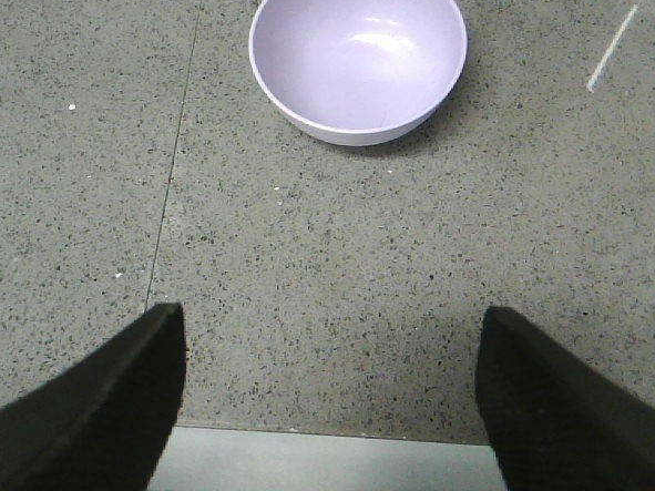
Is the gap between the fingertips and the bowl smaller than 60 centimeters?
yep
